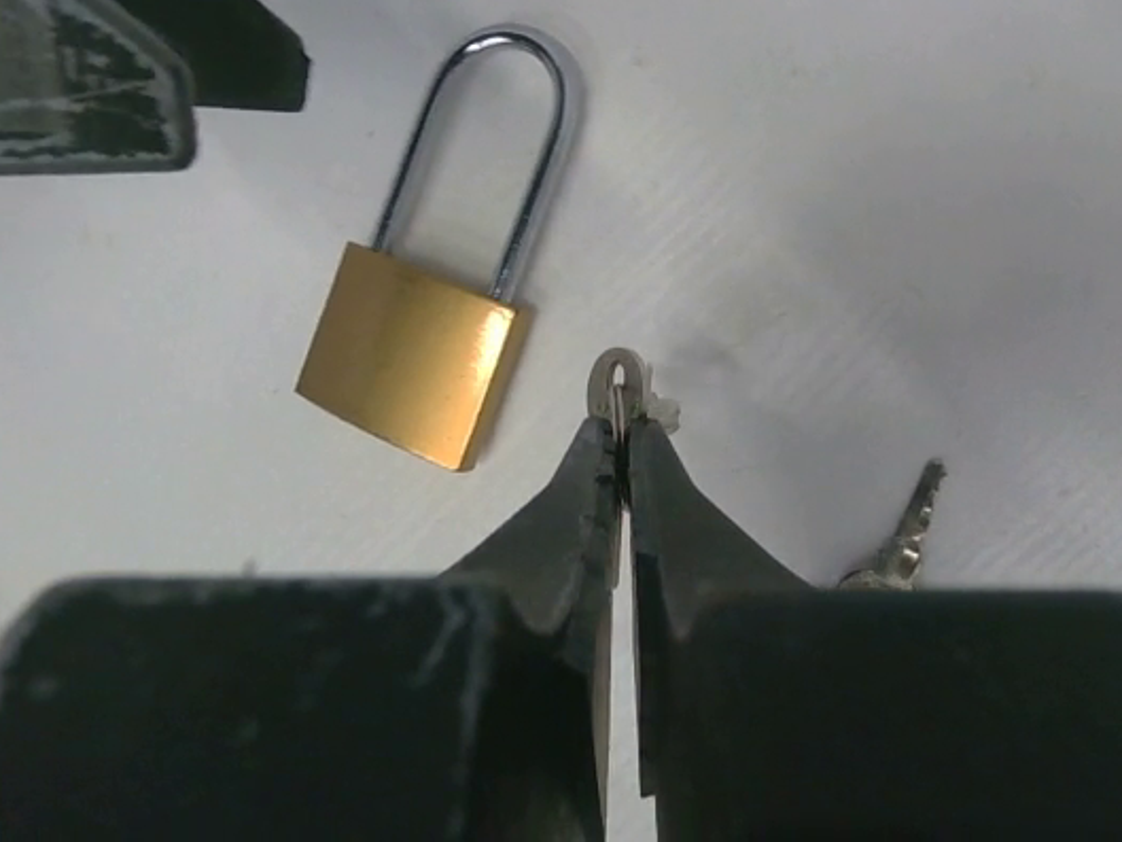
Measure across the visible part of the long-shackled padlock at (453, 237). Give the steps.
Actual span ≈ 11.6 cm
Edges: (382, 437), (529, 28)
Span in pixels = √((529 − 382)² + (437 − 28)²) = 435 px
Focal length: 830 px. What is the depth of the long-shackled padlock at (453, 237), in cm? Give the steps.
Depth = focal length × actual span ÷ span in pixels = 830 × 11.6 ÷ 435 = 22.1 cm
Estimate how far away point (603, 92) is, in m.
0.217
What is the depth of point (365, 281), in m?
0.220
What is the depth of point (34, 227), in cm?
28.4
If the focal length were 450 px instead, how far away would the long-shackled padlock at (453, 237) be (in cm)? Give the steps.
Depth = focal length × actual span ÷ span in pixels = 450 × 11.6 ÷ 435 = 12.0 cm
